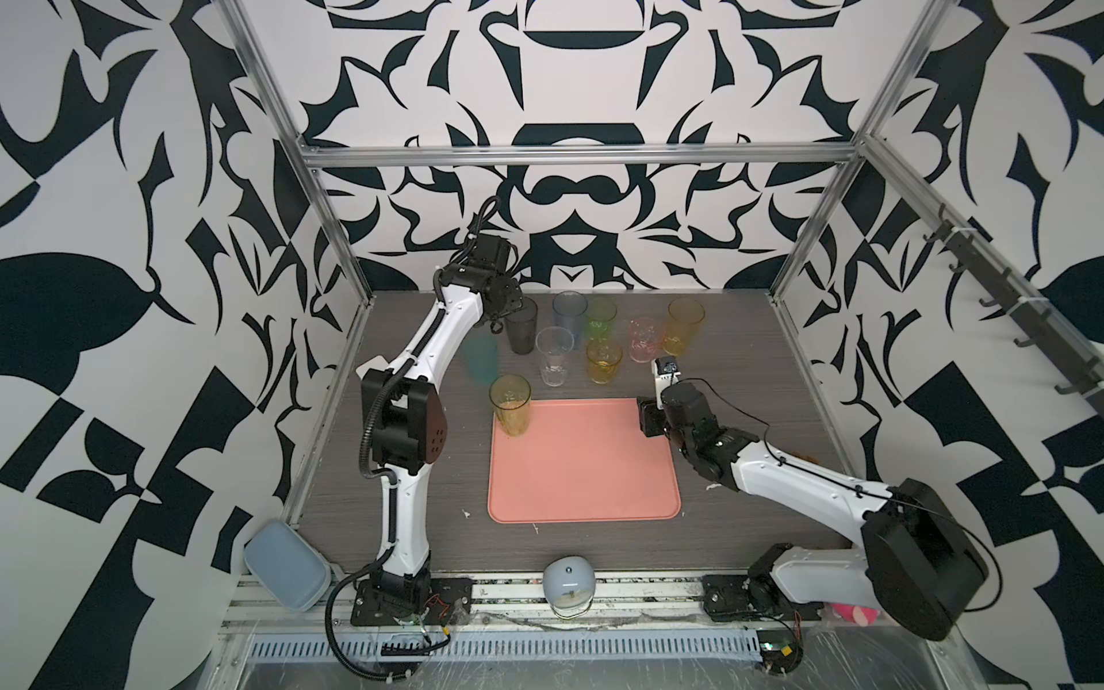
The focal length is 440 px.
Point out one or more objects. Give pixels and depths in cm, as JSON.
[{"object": "green short glass", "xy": [600, 311], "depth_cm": 107.7}, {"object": "white round timer device", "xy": [570, 581], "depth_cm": 69.8}, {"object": "white slotted cable duct", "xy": [604, 643], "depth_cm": 71.7}, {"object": "yellow short glass", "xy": [604, 355], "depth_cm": 105.2}]
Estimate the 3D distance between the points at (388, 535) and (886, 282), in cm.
102.6
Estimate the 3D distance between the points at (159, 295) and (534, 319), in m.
0.652
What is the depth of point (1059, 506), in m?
0.585
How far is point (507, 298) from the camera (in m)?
0.861
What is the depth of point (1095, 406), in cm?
52.3
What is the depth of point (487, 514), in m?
0.839
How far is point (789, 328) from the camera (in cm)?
123.4
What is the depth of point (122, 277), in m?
0.576
